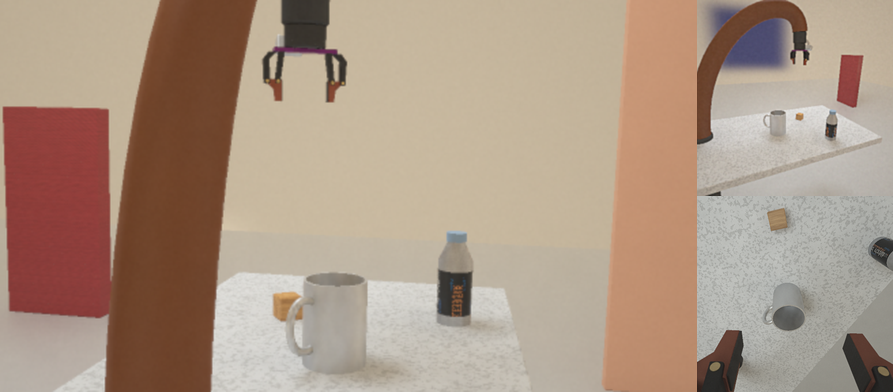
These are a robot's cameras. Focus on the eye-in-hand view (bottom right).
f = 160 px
jaw alignment to the block at [777, 219]: 16 mm to the left; 35 mm up
fingertips to the bottle at [890, 254]: 313 mm
the mug at [787, 313] z-depth: 445 mm
